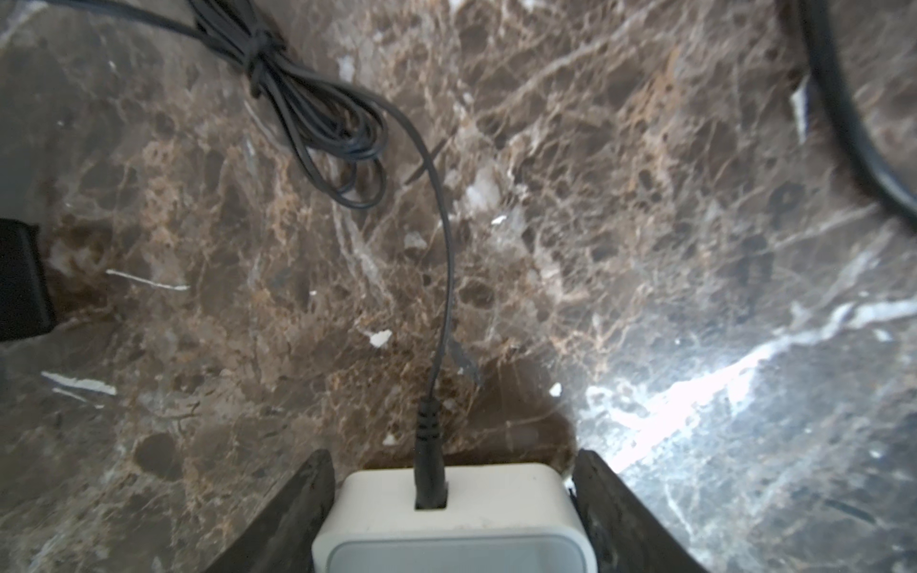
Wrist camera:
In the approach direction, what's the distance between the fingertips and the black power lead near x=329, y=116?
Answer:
4.2 centimeters
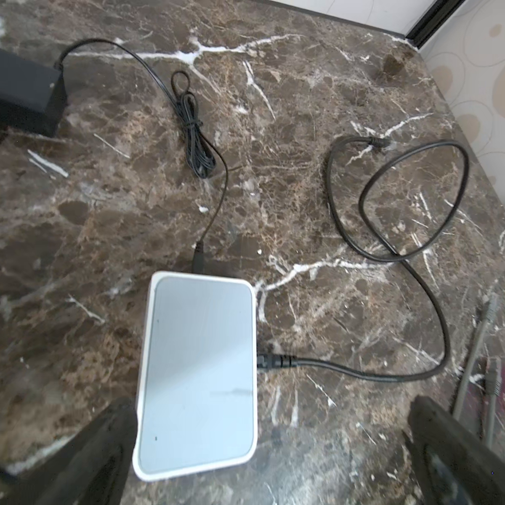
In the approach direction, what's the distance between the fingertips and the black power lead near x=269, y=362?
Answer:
8.7 centimeters
